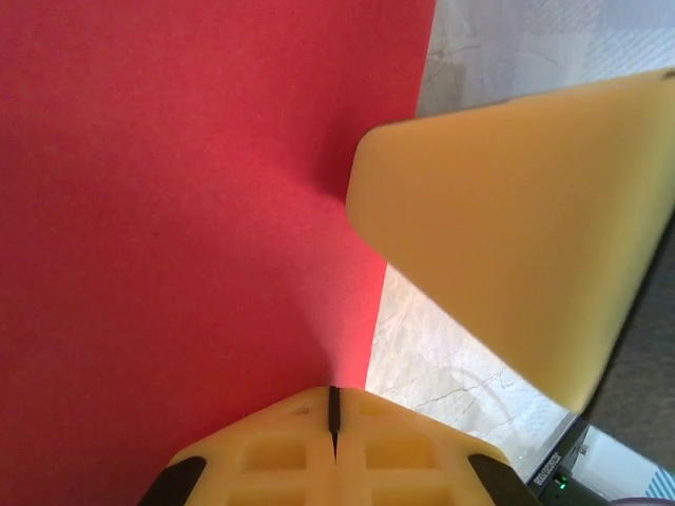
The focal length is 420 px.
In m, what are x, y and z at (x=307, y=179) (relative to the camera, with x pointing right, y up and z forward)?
(-0.004, 0.012, 0.066)

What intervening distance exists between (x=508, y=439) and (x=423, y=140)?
234mm

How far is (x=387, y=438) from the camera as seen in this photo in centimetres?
7.0

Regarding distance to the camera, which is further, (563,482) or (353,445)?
(563,482)

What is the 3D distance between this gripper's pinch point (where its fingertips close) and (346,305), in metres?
0.026

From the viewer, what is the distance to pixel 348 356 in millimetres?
91

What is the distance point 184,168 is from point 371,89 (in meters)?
0.035

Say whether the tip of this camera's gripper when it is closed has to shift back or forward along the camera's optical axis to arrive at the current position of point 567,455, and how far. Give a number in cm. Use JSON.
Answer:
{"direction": "forward", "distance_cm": 27.6}

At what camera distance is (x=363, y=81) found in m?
0.068

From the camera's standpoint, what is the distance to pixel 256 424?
0.239ft

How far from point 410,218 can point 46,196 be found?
0.042 meters

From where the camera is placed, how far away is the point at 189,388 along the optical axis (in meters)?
0.065

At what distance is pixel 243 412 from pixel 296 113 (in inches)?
2.09

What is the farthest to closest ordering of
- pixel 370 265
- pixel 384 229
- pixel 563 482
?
1. pixel 563 482
2. pixel 370 265
3. pixel 384 229

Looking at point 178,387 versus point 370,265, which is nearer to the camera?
point 178,387

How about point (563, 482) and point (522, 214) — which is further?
point (563, 482)

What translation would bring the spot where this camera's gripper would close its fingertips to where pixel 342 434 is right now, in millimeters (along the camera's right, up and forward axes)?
(1, 5, -24)

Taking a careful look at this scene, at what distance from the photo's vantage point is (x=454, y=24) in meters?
0.081

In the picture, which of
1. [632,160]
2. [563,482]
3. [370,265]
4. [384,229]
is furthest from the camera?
[563,482]

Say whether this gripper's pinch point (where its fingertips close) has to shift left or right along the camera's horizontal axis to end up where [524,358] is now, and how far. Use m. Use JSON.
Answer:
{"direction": "right", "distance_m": 0.020}

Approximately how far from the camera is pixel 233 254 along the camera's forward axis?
0.062 meters

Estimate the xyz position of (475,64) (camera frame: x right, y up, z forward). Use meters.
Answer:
(0.032, 0.042, 0.090)

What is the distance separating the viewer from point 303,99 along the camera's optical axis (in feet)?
0.199

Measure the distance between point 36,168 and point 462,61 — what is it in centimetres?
8.0

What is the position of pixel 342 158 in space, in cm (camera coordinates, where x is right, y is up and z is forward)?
(0.2, 1.6, 7.0)

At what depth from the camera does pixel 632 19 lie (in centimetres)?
14.6

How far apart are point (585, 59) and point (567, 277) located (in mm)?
124
